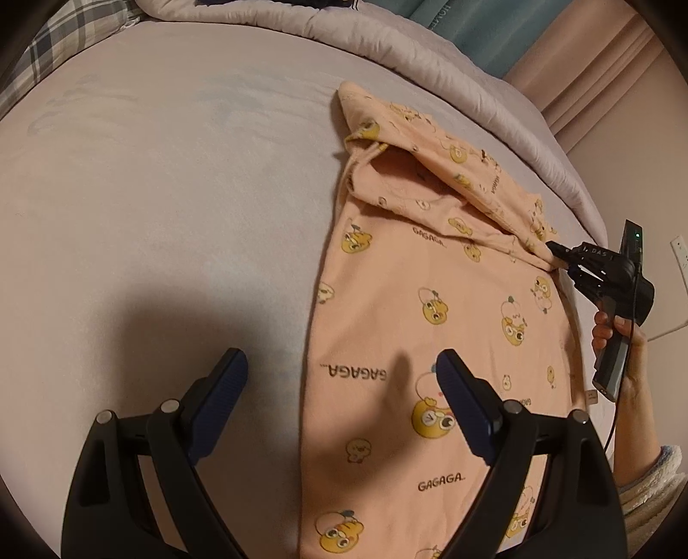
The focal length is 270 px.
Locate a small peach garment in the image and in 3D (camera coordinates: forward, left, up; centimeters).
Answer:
[430,310], at (15.6, -5.3, -1.4)

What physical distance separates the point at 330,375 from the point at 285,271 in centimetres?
5.7

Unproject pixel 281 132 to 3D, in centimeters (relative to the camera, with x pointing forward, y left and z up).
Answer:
(17.9, 4.7, 11.9)

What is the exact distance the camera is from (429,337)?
0.147 metres

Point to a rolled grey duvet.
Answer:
(430, 43)

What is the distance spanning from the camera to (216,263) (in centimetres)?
12.2

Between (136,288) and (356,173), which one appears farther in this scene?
(356,173)

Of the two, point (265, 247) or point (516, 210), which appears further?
point (516, 210)

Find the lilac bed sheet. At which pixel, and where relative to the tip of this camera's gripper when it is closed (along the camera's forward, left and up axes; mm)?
(172, 215), offset (-9, 93, 74)

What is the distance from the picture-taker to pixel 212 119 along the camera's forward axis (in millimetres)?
159

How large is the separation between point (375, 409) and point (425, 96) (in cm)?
45.1

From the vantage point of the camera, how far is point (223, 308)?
116 mm

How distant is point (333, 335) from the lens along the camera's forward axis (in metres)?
0.127

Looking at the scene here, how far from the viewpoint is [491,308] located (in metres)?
0.182

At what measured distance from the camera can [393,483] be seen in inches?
4.06

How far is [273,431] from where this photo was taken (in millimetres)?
101

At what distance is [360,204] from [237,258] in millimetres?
84

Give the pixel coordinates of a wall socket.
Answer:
(680, 254)

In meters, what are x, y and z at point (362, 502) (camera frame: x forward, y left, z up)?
(0.095, -0.009, -0.100)

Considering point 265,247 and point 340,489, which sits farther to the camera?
point 265,247

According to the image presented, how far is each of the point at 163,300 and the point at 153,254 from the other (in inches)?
1.01
